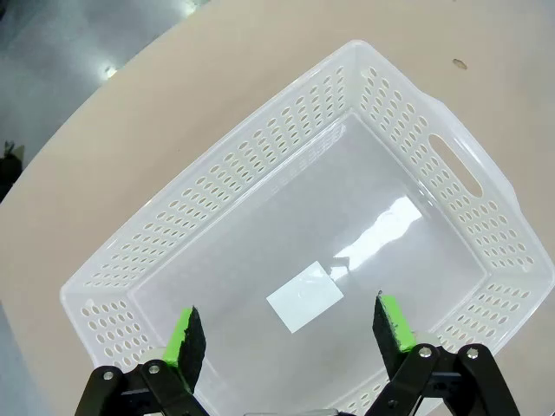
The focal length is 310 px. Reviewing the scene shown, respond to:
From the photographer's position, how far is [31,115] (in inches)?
55.99

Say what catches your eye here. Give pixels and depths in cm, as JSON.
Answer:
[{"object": "basket", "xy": [260, 160], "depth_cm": 23.2}]

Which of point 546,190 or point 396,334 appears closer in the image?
point 396,334

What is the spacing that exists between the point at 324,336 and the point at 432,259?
106mm

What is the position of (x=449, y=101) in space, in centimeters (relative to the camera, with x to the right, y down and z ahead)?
(15.6, -10.0, 24.2)

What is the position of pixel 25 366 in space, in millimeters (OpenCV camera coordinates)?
(-325, 199, 274)

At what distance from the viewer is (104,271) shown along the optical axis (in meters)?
0.210

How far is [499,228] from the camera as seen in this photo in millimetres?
182

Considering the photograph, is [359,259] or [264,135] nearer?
[264,135]

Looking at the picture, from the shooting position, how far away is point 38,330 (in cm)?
27.6

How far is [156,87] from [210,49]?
67mm

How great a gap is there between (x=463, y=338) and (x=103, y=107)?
15.78 inches

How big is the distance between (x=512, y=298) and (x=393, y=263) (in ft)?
0.326

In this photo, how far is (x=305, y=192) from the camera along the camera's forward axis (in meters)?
0.252

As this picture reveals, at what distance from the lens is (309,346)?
234 millimetres

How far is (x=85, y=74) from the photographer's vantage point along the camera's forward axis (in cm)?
138.4

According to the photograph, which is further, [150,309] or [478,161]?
[150,309]

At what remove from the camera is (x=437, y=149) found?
239mm
